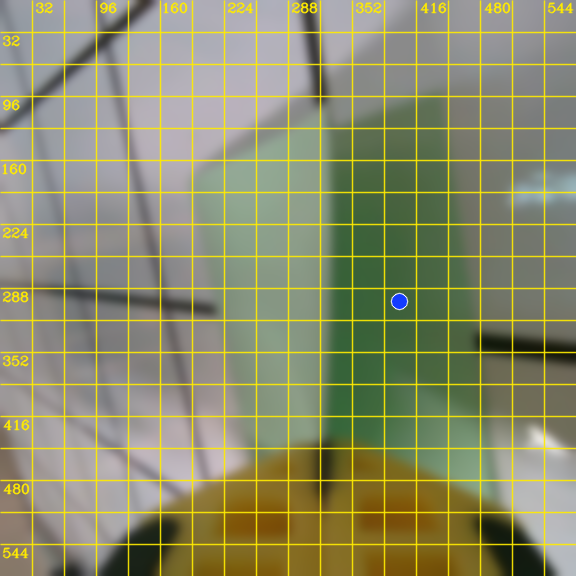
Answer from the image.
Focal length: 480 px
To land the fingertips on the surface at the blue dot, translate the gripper 0.7 in to the right, 0.9 in up and 1.1 in forward.
